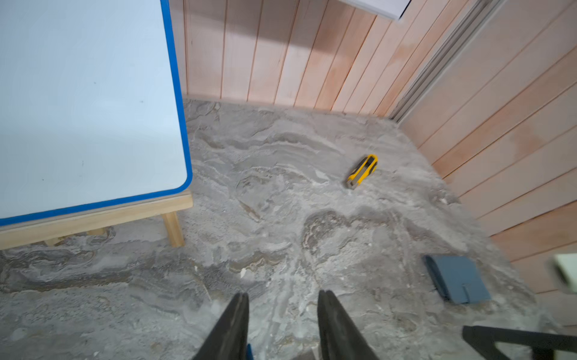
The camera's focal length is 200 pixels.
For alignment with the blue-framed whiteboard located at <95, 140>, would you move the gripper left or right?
left

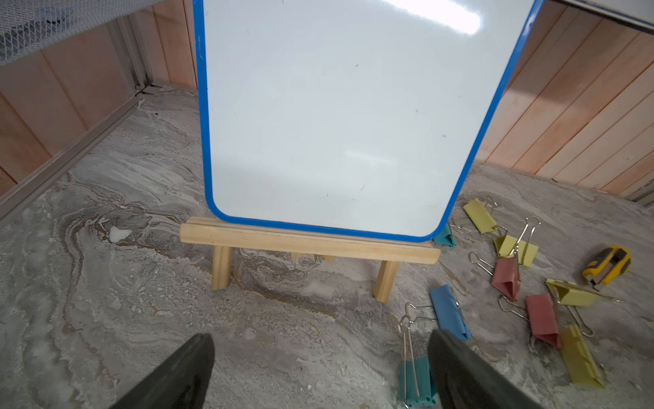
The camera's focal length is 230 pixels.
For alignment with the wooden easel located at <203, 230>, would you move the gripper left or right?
left

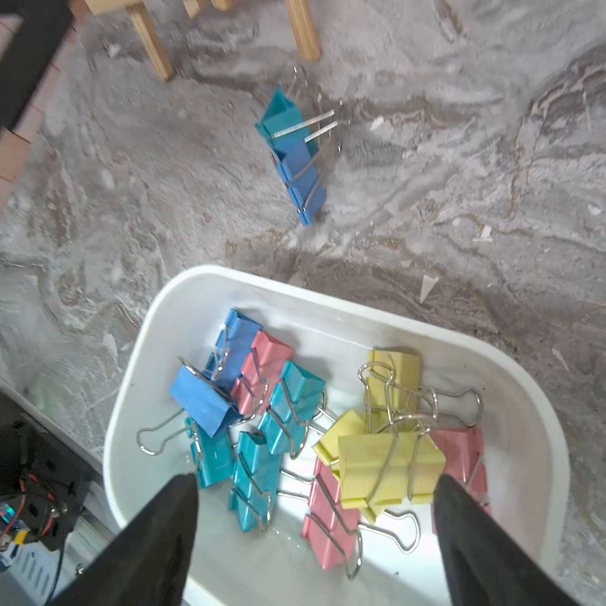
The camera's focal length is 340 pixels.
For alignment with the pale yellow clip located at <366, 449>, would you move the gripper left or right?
right

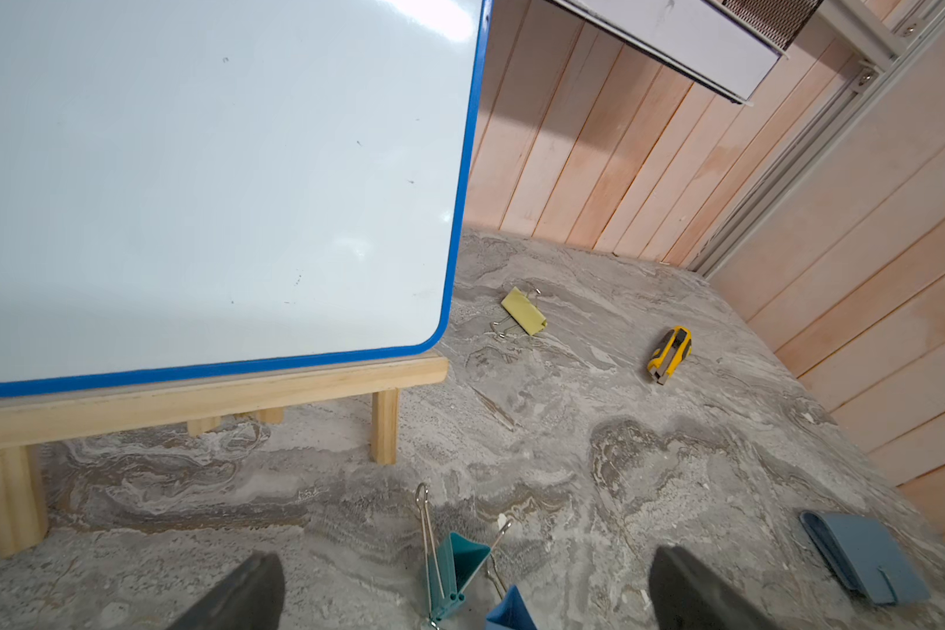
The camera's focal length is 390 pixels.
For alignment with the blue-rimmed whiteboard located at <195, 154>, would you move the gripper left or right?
left

